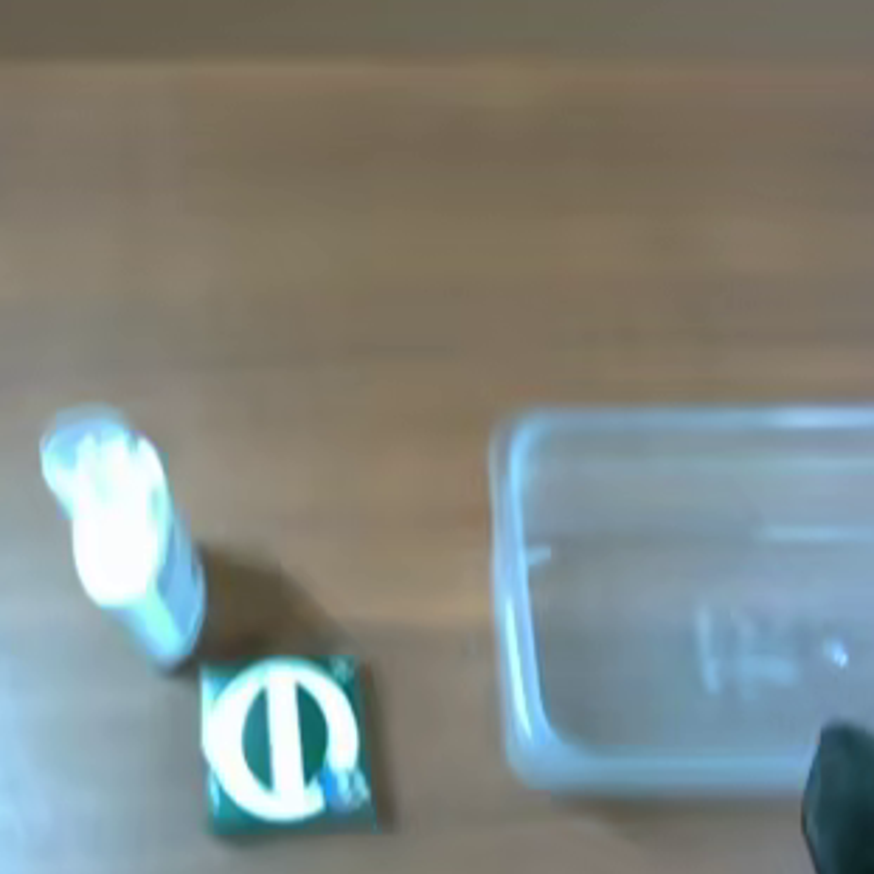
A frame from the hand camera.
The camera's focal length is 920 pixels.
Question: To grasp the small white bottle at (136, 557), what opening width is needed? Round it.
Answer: about 0.04 metres

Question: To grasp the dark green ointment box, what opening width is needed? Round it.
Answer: about 0.06 metres

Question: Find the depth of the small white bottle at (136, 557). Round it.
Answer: about 0.31 metres

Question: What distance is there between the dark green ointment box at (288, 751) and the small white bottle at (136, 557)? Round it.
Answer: about 0.10 metres

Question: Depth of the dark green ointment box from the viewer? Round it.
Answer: about 0.35 metres

